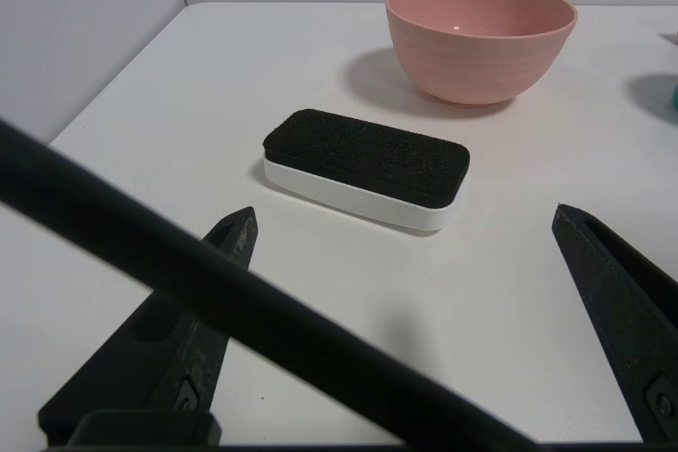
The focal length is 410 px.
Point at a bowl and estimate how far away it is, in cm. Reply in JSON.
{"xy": [477, 48], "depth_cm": 27.2}
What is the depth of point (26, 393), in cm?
17.3
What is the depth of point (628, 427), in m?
0.16
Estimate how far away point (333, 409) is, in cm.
16.8
